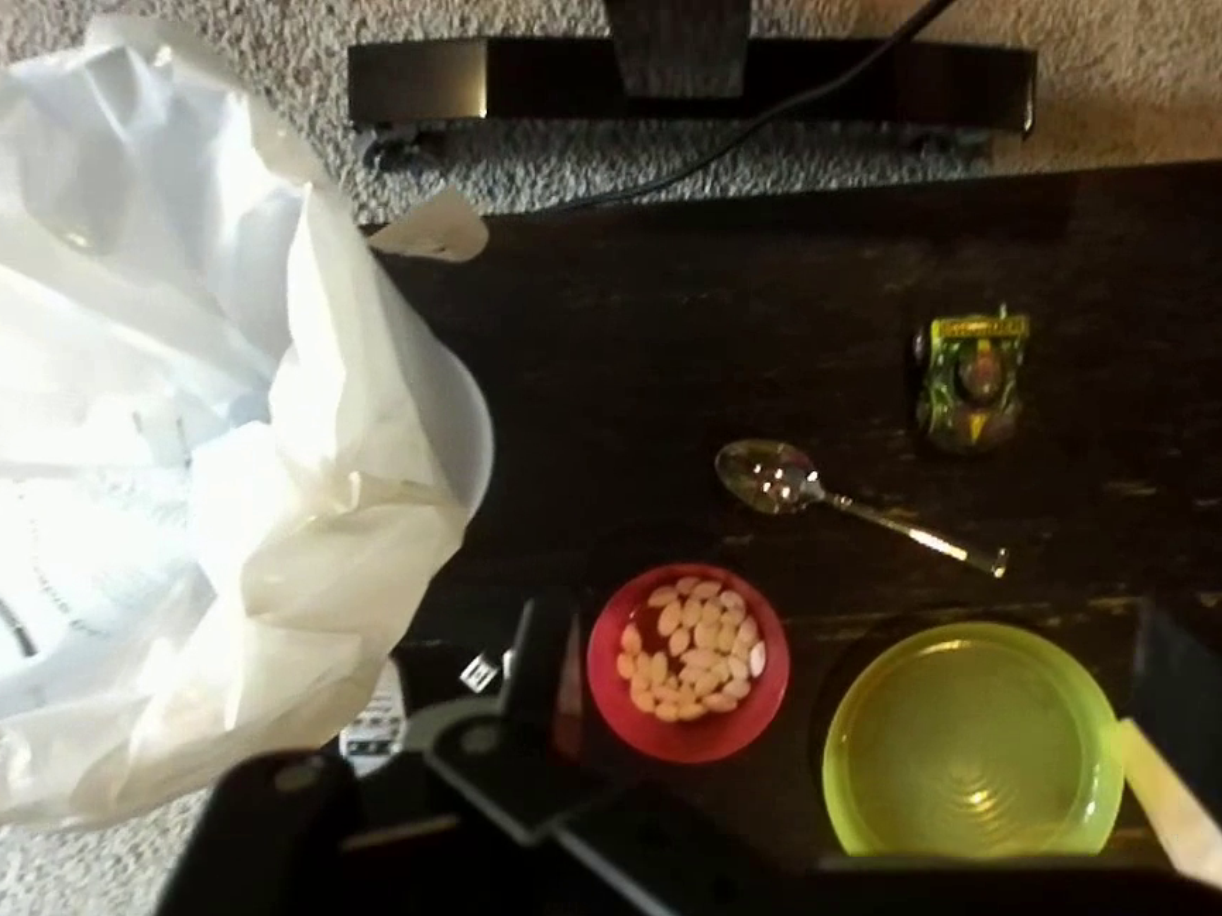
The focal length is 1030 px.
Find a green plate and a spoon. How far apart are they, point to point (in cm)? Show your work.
Green plate: at (977, 748), depth ≈ 65.7 cm
Spoon: at (857, 513), depth ≈ 65.2 cm
Difference across the image ≈ 16.8 cm
Depth difference = 65.7 − 65.2 = 0.5 cm
Total distance = √(difference across the image² + depth difference²) = √(16.8² + 0.5²) = 16.8 cm
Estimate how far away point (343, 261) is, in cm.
34.9
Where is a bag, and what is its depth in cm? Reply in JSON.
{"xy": [110, 465], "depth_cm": 47.8}
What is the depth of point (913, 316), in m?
0.643
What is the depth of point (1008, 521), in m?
0.649
